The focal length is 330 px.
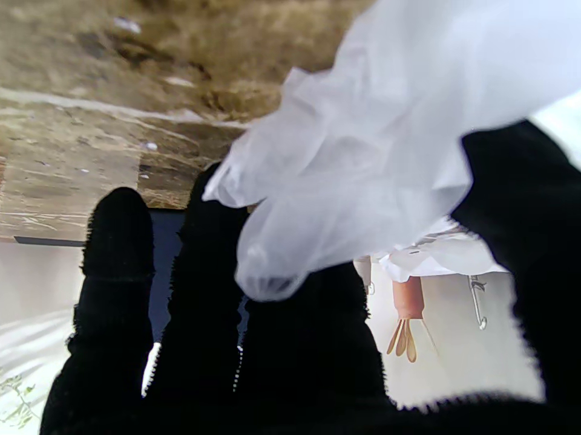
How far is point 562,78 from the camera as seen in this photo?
0.222 feet

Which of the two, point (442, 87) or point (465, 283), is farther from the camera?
point (465, 283)

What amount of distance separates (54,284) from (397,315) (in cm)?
59.1

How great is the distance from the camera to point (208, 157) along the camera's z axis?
0.11 meters

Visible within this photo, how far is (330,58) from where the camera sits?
0.06m

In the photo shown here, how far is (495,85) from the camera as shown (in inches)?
2.64

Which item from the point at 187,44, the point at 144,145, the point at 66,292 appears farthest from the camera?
the point at 66,292

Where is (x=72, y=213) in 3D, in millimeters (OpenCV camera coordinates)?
(-156, -3, 224)

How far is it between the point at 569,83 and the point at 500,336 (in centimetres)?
80.7

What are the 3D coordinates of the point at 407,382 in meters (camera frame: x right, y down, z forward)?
(0.216, 0.308, 0.633)

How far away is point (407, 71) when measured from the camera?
0.07 metres

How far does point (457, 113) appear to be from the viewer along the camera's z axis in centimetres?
7.0

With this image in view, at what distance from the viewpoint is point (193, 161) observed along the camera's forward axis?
0.380 feet

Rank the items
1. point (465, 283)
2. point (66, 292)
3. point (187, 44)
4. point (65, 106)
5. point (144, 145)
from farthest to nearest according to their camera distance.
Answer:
1. point (465, 283)
2. point (66, 292)
3. point (144, 145)
4. point (65, 106)
5. point (187, 44)

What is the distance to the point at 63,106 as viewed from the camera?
0.264 feet

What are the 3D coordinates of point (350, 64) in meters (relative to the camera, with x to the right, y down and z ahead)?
(0.012, -0.030, 0.067)

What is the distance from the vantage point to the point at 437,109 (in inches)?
2.74

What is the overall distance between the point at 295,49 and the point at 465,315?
0.78m

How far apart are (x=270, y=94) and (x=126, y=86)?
33 mm

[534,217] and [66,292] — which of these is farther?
[66,292]

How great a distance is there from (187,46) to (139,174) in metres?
0.09

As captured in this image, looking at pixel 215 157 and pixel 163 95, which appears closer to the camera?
pixel 163 95

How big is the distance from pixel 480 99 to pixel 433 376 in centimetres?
71.1
